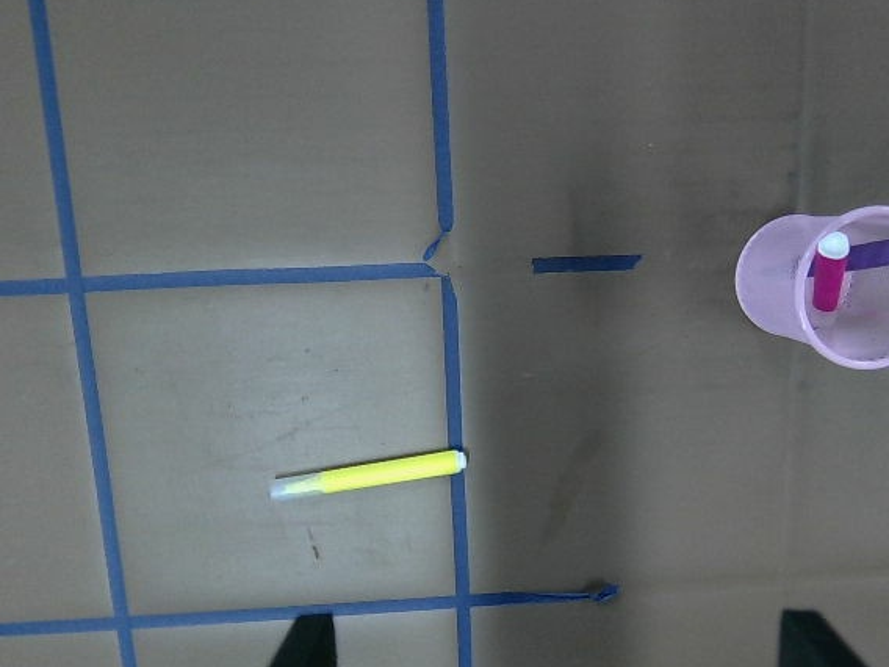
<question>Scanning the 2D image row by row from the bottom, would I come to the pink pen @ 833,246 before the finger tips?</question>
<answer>No.</answer>
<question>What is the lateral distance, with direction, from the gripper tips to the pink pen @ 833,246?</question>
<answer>159 millimeters to the right.</answer>
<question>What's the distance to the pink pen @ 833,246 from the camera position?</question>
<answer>Roughly 378 millimeters from the viewpoint.</answer>
